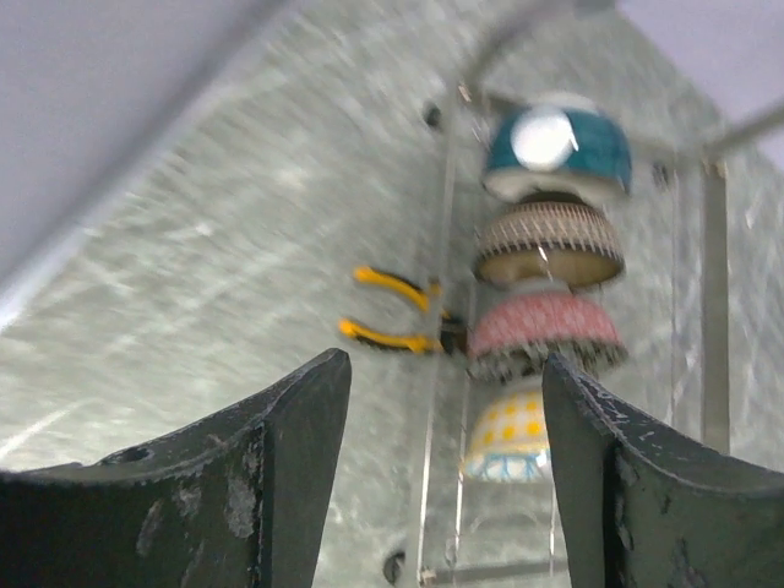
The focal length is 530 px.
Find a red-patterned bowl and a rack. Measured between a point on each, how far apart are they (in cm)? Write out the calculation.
Red-patterned bowl: pixel (545, 324), depth ≈ 33.9 cm
Rack: pixel (686, 168), depth ≈ 59.2 cm
Difference in the image plane ≈ 25.5 cm
Depth difference = 59.2 − 33.9 = 25.3 cm
Distance = √(difference in the image plane² + depth difference²) = √(25.5² + 25.3²) = 35.9 cm
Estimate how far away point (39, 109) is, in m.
0.347
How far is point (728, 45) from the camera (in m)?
0.569
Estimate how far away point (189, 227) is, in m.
0.388
